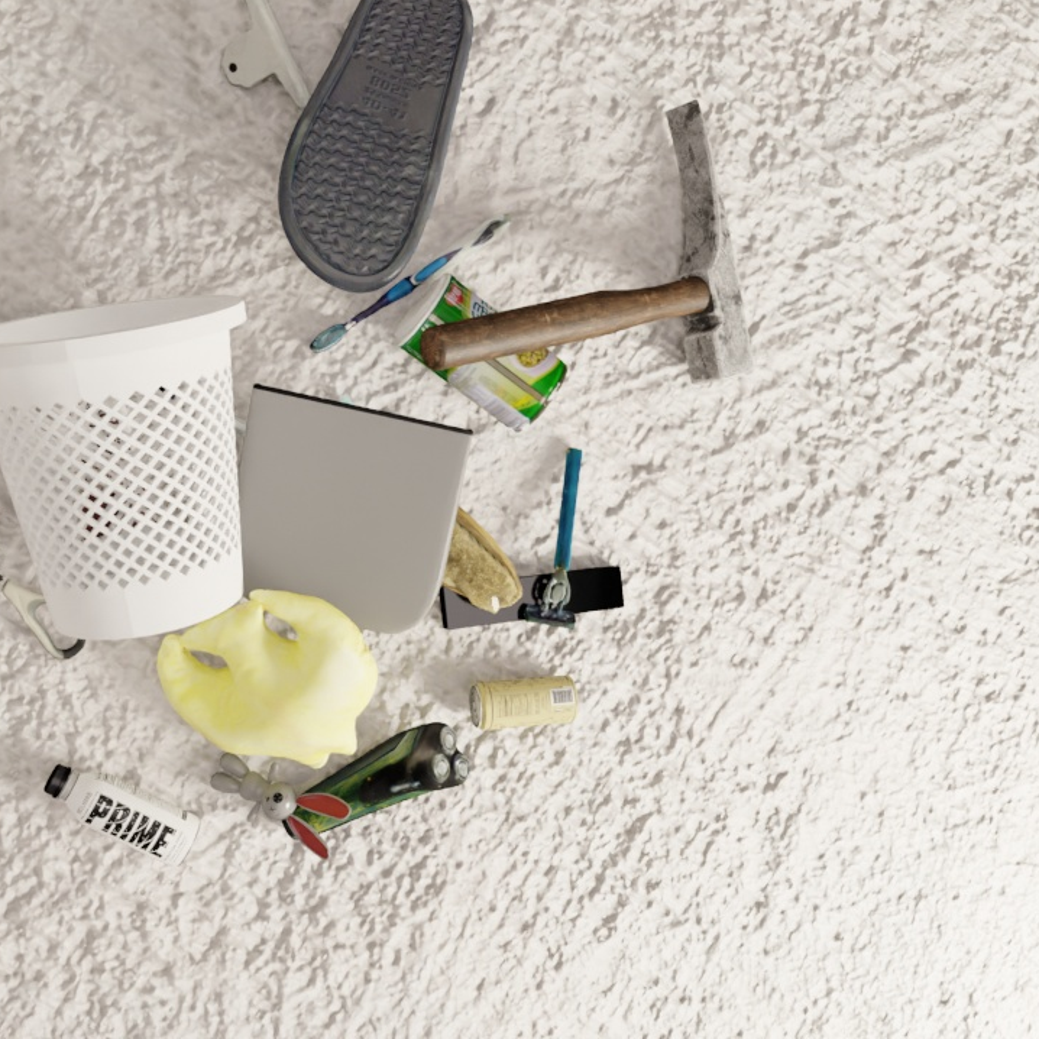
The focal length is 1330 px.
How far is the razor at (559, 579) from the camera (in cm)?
104.9
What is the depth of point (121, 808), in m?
0.968
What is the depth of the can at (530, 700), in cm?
105.2
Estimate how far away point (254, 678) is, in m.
0.940
